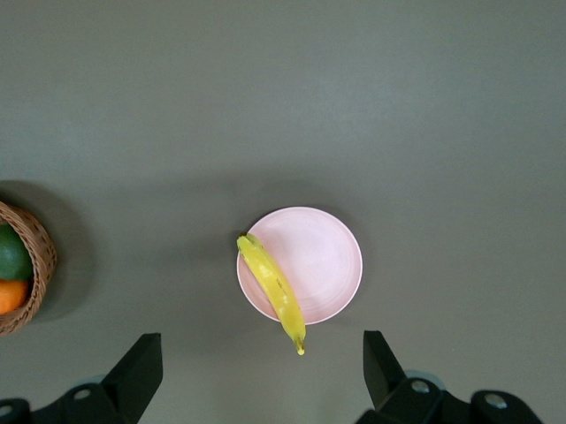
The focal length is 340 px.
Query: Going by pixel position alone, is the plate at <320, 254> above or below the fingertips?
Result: Above.
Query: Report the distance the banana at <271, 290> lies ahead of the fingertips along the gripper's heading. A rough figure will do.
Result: 35 centimeters.
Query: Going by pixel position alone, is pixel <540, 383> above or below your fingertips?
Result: Below.
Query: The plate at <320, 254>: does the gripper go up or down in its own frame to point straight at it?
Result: Down.
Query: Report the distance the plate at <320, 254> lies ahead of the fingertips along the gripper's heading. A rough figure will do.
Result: 38 centimeters.
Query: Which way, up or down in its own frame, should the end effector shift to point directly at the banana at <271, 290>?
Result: Down.
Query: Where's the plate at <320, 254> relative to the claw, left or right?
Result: Right.
